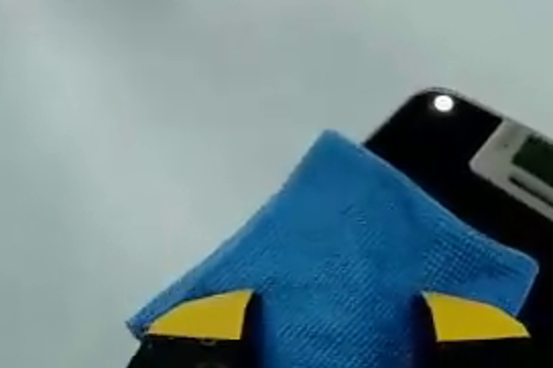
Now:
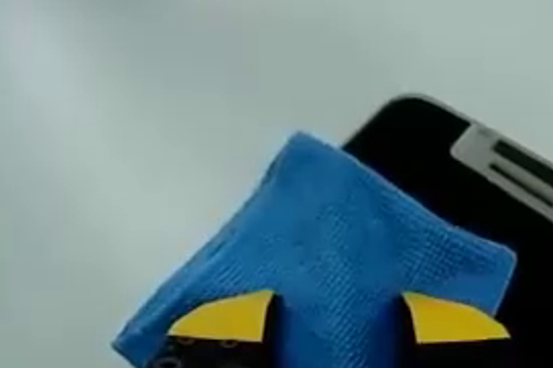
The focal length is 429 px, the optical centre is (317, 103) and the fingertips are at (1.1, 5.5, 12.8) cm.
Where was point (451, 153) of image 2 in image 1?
[470, 166]
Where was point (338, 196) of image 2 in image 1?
[363, 196]
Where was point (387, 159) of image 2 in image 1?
[412, 154]
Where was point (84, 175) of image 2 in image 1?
[108, 176]
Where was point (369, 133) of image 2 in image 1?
[393, 128]
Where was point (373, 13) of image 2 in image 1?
[392, 16]
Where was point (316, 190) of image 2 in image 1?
[341, 190]
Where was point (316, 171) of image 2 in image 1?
[342, 172]
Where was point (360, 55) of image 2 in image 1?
[382, 56]
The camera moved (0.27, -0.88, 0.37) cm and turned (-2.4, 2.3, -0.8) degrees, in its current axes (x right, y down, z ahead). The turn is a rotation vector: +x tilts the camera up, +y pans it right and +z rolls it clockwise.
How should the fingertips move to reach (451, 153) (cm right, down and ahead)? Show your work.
Match in image 1: (470, 166)
Lens distortion: small
Corrected for the turn = (470, 166) rotated by (2.4, -2.3, 0.8) degrees = (449, 149)
Parallax in y = 149 − 153 = -4 px, too small to triangulate
Estimated depth ≈ 17.7 cm
Right of the camera ≈ 5.7 cm
Down from the camera ≈ 2.1 cm
From the fingertips = (right, down, depth) − fingertips = (5.7, 2.1, 17.7) − (1.1, 5.5, 12.8) = (4.6, -3.4, 4.9) cm
Between the fingers? no
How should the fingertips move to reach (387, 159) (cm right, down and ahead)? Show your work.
Match in image 1: (412, 154)
Lens distortion: small
Corrected for the turn = (412, 154) rotated by (2.4, -2.3, 0.8) degrees = (393, 137)
Parallax in y = 137 − 159 = -22 px
Pixels from centre = 137 − 103 = 34 px
Depth = (focal length × move down − pixels from centre × move ahead) / parallax = (429 × (-0.88) − 34 × 0.37) / (-22) = (-377.52 − 12.58) / (-22) = -390.1 / (-22) = 17.7 cm
Right of the camera = (x − centre x) × depth / focal length = (387 − 317) × 17.7 / 429 = 2.9 cm
Down from the camera = (y − centre y) × depth / focal length = (159 − 103) × 17.7 / 429 = 2.3 cm
From the fingertips = (right, down, depth) − fingertips = (2.9, 2.3, 17.7) − (1.1, 5.5, 12.8) = (1.8, -3.2, 4.9) cm
Between the fingers? no
